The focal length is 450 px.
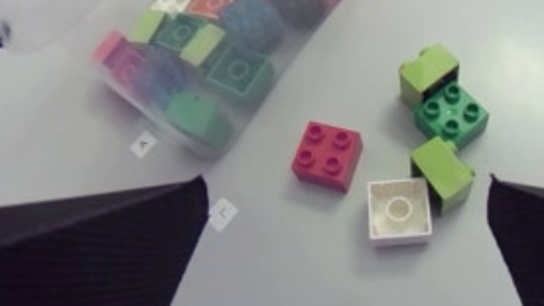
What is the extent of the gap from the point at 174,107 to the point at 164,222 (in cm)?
14.7

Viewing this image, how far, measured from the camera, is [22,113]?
37.5 centimetres

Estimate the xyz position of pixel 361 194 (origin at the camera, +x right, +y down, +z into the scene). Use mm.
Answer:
(51, 25, 255)

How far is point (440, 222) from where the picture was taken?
9.22 inches

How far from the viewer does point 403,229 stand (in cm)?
22.1

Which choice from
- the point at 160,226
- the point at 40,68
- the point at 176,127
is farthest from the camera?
the point at 40,68

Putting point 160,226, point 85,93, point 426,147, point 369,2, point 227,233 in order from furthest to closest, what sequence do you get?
point 85,93 → point 369,2 → point 227,233 → point 426,147 → point 160,226

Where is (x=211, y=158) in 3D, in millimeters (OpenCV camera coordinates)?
(-39, 4, 290)

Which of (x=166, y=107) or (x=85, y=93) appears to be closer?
(x=166, y=107)

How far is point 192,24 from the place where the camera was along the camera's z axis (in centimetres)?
20.2

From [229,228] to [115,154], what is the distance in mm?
111

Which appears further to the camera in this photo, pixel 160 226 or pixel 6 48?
pixel 6 48

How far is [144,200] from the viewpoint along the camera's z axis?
8.1 cm

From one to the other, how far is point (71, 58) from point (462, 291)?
0.367 metres

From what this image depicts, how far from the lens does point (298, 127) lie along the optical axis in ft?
0.935

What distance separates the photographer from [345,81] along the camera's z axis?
0.288 metres

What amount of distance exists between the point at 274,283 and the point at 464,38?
0.200 metres

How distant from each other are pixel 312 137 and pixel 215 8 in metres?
0.091

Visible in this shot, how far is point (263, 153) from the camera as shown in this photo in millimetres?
285

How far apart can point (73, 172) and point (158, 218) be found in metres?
0.274

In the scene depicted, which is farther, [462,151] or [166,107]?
[462,151]

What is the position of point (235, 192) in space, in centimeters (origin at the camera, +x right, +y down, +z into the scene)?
(-2.3, 2.5, 27.9)

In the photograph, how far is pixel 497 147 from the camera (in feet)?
0.786
